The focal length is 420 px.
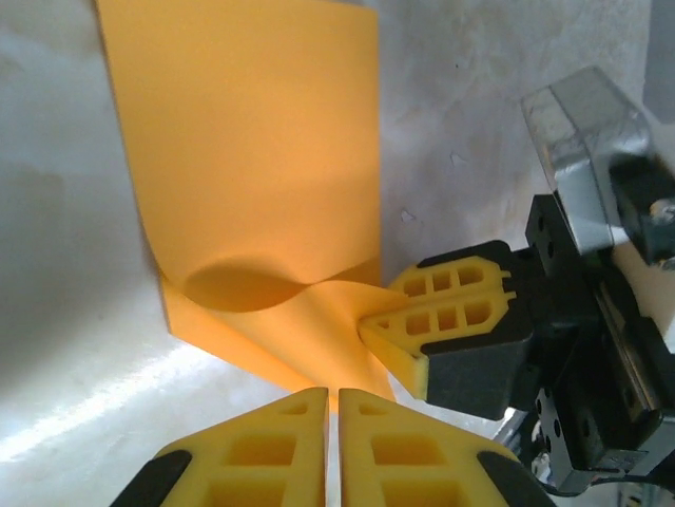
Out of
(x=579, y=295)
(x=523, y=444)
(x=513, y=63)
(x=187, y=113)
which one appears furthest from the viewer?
(x=523, y=444)

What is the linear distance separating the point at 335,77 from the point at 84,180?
9.7 cm

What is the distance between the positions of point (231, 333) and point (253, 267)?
0.077 feet

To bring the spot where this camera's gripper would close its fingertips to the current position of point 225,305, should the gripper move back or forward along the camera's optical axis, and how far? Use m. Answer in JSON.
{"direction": "forward", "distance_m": 0.037}

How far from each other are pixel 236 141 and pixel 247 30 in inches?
1.37

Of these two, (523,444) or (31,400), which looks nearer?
(31,400)

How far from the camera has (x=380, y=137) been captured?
0.592 ft

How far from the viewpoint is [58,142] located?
0.328 feet

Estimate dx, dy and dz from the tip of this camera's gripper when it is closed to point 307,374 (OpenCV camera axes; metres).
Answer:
(-0.009, 0.010, 0.062)

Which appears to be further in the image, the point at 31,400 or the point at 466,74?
the point at 466,74

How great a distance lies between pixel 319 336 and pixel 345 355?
2.0 centimetres

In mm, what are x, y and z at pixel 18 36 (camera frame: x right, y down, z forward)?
(-70, -50, 92)

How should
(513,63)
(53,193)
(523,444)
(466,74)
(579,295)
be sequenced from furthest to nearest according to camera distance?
(523,444), (513,63), (466,74), (579,295), (53,193)

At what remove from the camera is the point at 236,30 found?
0.13m

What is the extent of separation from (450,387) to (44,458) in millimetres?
133

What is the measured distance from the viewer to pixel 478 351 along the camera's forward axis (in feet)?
0.47

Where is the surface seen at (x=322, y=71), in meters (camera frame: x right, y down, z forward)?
(-0.003, -0.069, 0.154)

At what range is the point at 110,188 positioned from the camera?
0.11 m

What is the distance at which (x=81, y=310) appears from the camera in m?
0.11

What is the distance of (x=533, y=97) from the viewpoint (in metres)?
0.13

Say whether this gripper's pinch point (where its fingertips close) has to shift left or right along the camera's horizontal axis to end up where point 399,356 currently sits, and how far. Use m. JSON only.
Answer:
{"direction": "right", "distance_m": 0.026}

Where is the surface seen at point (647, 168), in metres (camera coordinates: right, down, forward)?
(0.076, -0.021, 0.098)

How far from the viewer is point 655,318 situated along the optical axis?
132mm

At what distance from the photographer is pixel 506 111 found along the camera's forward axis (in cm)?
25.9

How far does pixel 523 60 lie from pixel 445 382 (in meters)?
0.22

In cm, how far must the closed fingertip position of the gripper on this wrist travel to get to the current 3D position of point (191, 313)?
5.9

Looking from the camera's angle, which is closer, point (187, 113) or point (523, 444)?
point (187, 113)
